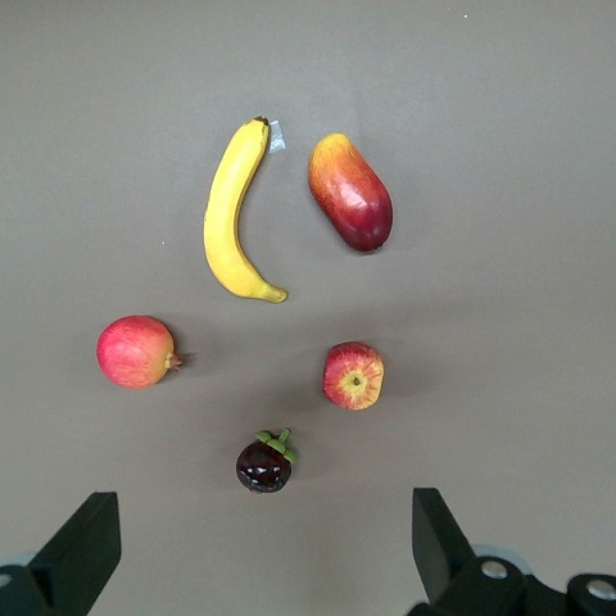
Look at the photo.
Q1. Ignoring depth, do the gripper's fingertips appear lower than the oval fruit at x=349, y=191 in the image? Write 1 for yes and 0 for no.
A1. 1.

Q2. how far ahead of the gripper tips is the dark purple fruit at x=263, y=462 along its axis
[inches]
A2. The dark purple fruit at x=263, y=462: 14.4 in.

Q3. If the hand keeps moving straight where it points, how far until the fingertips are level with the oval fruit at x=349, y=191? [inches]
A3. 12.8 in more.

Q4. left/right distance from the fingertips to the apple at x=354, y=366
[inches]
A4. That's 2.5 in to the right.

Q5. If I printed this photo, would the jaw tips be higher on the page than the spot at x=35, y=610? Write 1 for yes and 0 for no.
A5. 1.

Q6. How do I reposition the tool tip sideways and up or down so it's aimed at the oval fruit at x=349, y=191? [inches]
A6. Correction is 2.2 in to the right and 5.9 in up.

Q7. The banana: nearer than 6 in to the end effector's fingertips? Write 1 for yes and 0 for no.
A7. 0

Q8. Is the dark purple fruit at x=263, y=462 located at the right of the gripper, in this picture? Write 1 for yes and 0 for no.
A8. 0

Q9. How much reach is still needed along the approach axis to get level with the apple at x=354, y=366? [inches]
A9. Approx. 13.3 in.

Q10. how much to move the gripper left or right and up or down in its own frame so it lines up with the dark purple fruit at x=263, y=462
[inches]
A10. The alignment correction needed for the dark purple fruit at x=263, y=462 in gripper coordinates is 1.2 in to the left and 5.2 in down.

